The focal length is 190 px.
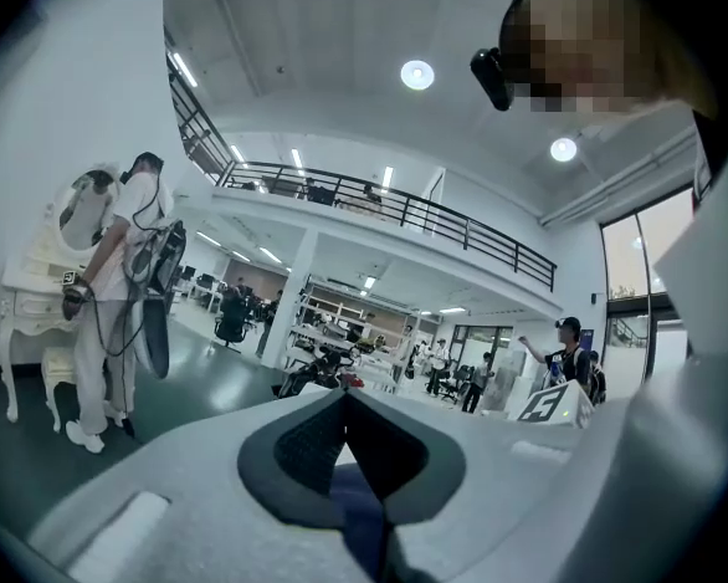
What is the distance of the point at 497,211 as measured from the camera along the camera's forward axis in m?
3.769

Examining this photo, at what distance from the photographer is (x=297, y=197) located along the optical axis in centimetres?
342.8

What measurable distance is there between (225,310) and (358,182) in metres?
3.690

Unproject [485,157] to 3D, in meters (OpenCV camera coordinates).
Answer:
(2.933, -3.205, 3.572)

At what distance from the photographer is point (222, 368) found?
81.53 inches

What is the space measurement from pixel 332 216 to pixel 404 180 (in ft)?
12.705

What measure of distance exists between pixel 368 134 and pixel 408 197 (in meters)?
1.853

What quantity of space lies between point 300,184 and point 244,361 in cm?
347.9

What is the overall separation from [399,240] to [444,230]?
1139 mm

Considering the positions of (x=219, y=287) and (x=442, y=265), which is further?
(x=219, y=287)

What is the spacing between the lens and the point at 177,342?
2052 mm

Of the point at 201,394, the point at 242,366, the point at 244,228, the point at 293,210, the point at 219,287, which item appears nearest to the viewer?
the point at 201,394

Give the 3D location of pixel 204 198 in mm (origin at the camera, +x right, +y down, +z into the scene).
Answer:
(-3271, -1991, 2902)

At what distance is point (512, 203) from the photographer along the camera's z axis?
12.632 ft

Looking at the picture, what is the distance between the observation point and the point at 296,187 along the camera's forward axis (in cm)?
343.8

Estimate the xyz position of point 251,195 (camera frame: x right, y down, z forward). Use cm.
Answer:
(-207.0, -182.1, 295.1)

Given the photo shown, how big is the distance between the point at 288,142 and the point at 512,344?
9092mm

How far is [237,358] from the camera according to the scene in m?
2.629

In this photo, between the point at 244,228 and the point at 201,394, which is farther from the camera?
the point at 244,228

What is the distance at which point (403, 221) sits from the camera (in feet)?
10.986

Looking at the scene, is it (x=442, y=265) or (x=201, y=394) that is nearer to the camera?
(x=201, y=394)

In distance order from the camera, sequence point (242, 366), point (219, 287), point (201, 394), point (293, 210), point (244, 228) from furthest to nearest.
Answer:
point (219, 287)
point (244, 228)
point (293, 210)
point (242, 366)
point (201, 394)

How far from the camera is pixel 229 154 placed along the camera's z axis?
303.5 cm
